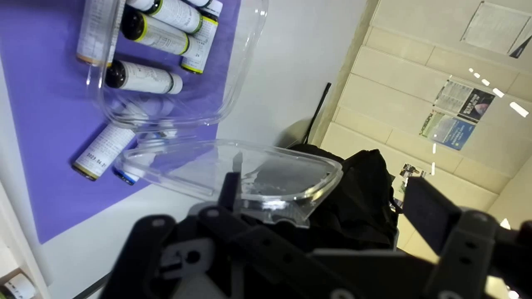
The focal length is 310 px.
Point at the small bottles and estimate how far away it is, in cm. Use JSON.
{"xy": [150, 78], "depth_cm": 27.5}
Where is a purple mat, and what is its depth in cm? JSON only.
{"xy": [45, 137], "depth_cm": 24.4}
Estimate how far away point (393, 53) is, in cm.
395.7
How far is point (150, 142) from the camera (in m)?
0.325
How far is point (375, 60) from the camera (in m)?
4.072
